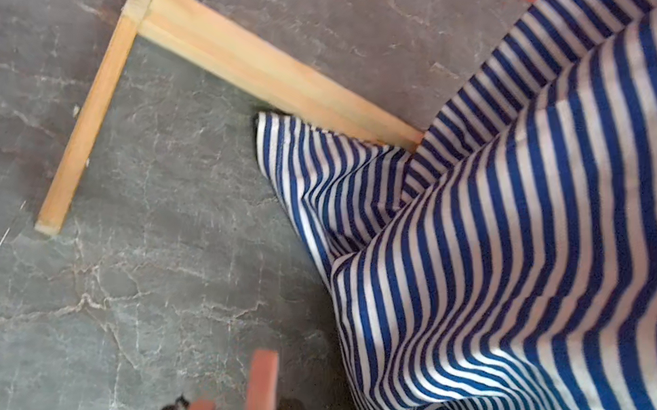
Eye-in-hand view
> Give me the range from the camera to the pale pink clothespin at (260, 398).
Around 87 mm.
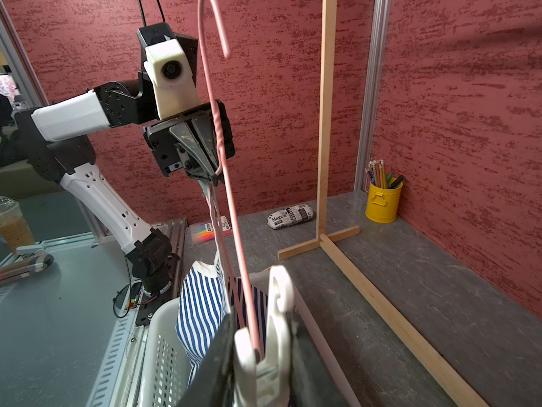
> Give me the range from the camera to the spot at (308, 38).
Around 700 mm.
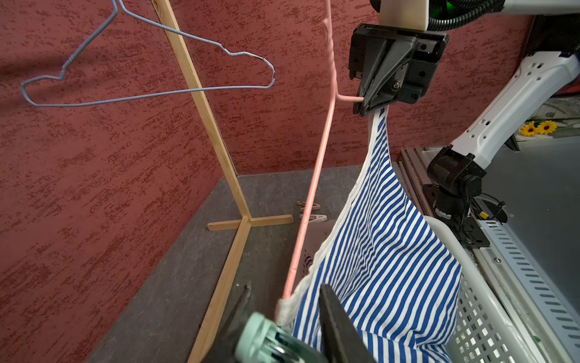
> Give me the range from the camera to the mint green clothespin at (260, 337).
Around 68 mm.
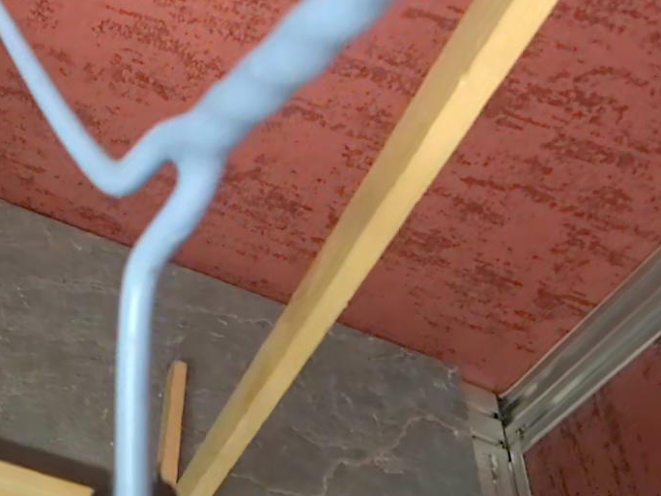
> Give me the range from the camera to the spot at (470, 370).
Around 765 mm.
